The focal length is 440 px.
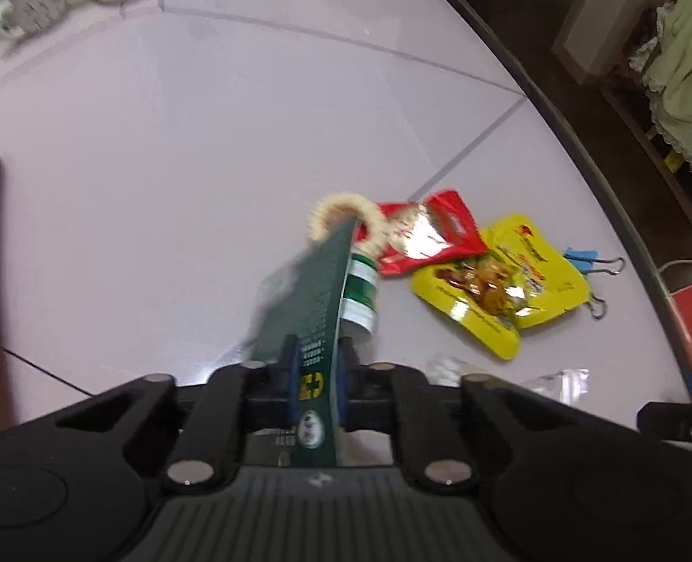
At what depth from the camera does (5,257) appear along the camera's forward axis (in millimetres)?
228

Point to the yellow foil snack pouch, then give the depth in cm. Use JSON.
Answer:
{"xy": [494, 283], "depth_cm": 24.8}

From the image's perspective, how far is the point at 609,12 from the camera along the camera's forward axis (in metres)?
1.41

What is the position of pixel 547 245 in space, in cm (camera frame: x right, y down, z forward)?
(14.0, -2.2, 28.4)

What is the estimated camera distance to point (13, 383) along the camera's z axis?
7.73 inches

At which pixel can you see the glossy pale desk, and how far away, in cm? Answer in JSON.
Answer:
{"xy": [163, 171], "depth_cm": 27.8}

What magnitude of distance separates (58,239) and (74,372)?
91 mm

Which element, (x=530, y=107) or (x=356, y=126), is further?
(x=530, y=107)

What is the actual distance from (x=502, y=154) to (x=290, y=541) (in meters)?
0.34

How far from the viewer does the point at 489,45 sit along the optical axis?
1.395 ft

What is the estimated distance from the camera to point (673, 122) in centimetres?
135.7

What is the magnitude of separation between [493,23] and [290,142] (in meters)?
2.15

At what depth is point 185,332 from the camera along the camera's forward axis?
23.3cm

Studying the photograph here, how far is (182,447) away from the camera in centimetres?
6.8

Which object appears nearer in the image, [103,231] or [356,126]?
[103,231]

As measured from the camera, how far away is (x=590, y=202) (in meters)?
0.33

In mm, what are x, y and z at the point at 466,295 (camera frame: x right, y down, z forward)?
(70, 9, 249)

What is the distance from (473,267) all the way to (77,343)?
240mm

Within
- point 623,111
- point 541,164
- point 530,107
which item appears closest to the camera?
point 541,164
